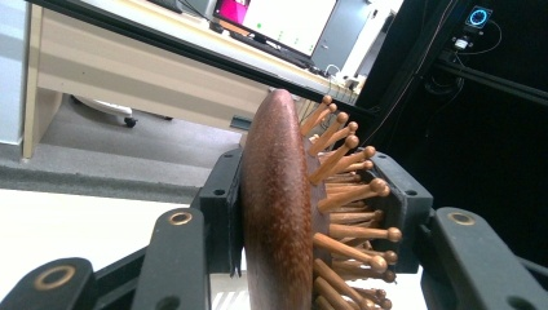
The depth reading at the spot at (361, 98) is 1.3m.
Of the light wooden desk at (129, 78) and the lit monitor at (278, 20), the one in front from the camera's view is the light wooden desk.
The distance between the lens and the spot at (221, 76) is 1.3m.
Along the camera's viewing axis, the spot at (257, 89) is 1.4m out.
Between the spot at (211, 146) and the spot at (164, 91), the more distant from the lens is the spot at (211, 146).
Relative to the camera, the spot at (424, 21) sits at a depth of 1.1m.
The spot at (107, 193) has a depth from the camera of 1.2m.
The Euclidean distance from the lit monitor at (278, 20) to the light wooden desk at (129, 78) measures 0.9m.
